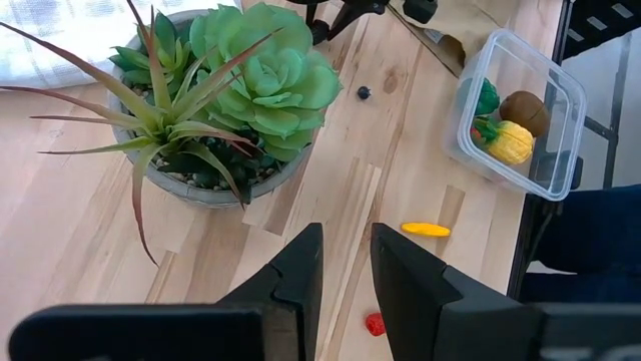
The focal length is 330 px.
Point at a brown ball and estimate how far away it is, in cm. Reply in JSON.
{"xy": [522, 109], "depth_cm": 42.1}
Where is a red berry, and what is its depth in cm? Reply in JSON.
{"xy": [375, 325], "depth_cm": 35.7}
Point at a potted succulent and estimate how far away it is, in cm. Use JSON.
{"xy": [223, 86], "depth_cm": 14.7}
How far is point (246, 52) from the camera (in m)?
0.165
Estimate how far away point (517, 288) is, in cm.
44.0
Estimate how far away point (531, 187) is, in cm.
37.9
